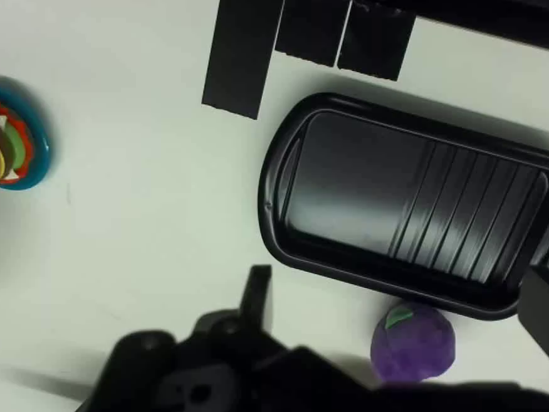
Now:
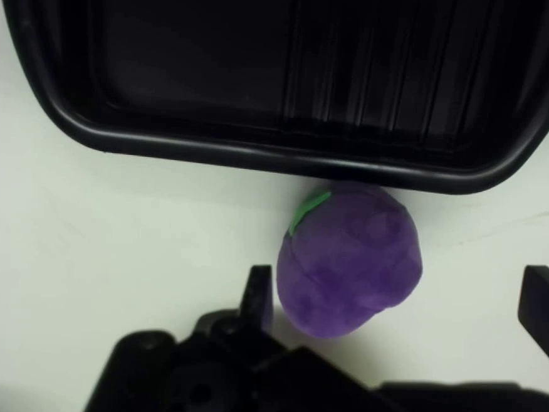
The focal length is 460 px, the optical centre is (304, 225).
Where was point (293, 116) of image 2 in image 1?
[394, 259]
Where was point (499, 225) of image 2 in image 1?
[505, 334]
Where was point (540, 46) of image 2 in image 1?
[539, 251]
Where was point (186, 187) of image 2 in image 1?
[324, 285]
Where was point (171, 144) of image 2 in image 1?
[327, 269]
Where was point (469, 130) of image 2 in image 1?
[494, 281]
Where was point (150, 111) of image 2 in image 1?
[314, 244]
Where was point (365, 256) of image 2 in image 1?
[427, 351]
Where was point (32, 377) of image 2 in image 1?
hidden
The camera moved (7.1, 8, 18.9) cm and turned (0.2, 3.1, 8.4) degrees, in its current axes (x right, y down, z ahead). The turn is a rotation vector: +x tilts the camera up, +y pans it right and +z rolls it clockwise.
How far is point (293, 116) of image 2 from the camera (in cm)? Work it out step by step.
In image 1: (394, 259)
Lens distortion: small
With the camera's turn undone = (394, 259) rotated by (-0.2, -3.1, -8.4) degrees = (373, 249)
Disparity in y = 249 - 116 = 133 px
Pixels from centre = 249 - 225 = 24 px
Depth = (focal length * move down - pixels from centre * move ahead) / disparity = (460 * 8 - 24 * 18.9) / 133 = (3680 - 453.6) / 133 = 3226.4 / 133 = 24.3 cm
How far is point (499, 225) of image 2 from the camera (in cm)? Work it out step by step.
In image 1: (505, 334)
Lens distortion: small
With the camera's turn undone = (505, 334) rotated by (-0.2, -3.1, -8.4) degrees = (490, 305)
Disparity in y = 305 - 225 = 80 px
Pixels from centre = 305 - 225 = 80 px
Depth = (focal length * move down - pixels from centre * move ahead) / disparity = (460 * 8 - 80 * 18.9) / 80 = (3680 - 1512) / 80 = 2168 / 80 = 27.1 cm
